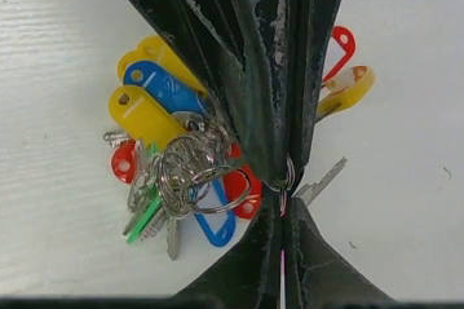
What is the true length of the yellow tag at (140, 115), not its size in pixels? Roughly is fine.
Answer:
37 millimetres
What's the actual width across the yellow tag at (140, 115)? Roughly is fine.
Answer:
20 millimetres
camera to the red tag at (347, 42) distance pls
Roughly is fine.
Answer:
303 millimetres
